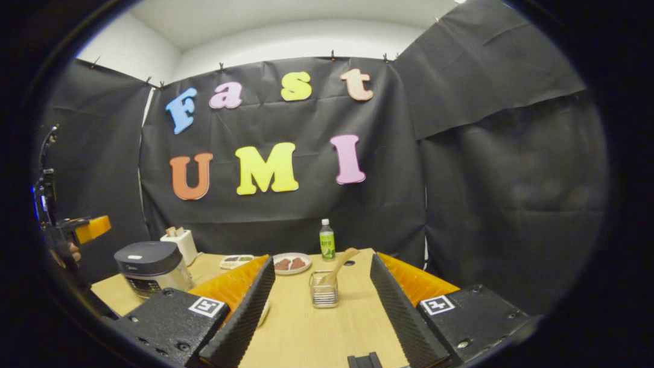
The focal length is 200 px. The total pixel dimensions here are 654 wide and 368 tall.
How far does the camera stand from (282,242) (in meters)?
1.020

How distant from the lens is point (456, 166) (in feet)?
2.591

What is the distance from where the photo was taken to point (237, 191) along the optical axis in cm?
101.1

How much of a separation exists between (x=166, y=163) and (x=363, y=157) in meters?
1.215

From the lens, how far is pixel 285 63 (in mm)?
1083

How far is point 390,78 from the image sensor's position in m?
1.057

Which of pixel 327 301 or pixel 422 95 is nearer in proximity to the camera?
pixel 327 301

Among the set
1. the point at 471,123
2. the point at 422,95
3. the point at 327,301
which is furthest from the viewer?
the point at 422,95

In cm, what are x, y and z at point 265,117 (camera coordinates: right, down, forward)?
(-36.1, -44.5, 105.8)

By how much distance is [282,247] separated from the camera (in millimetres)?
1017

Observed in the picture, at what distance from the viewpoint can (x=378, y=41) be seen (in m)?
1.332

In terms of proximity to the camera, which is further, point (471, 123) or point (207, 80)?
point (207, 80)

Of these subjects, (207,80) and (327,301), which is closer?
(327,301)

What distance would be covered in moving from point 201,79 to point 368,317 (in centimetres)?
168.0

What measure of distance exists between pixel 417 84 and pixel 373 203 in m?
0.845

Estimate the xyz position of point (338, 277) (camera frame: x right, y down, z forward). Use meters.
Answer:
(0.044, 0.386, 0.638)

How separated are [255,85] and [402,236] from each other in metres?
1.395

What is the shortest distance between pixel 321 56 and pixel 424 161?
1.087 meters

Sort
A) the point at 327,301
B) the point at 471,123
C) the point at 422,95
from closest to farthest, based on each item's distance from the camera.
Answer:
the point at 327,301 < the point at 471,123 < the point at 422,95

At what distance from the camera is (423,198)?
1.034 metres

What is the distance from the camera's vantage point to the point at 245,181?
40.44 inches

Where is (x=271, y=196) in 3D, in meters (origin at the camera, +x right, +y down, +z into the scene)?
(-0.303, 0.078, 1.045)

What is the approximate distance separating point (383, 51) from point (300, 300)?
2.054 metres
